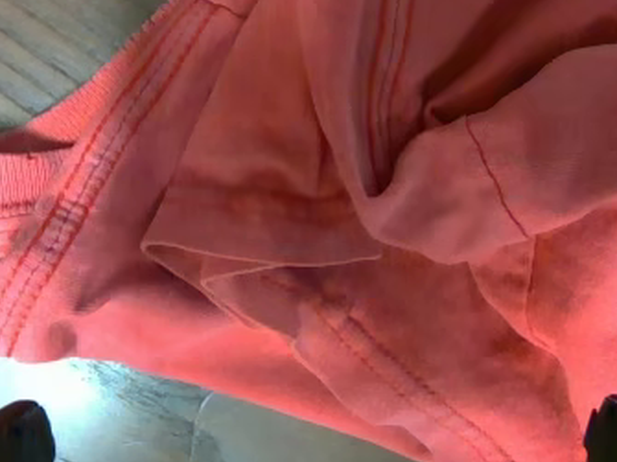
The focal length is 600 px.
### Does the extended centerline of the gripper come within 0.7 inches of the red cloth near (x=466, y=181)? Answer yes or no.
No.

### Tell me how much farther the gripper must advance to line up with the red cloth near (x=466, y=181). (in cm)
6.5 centimetres.

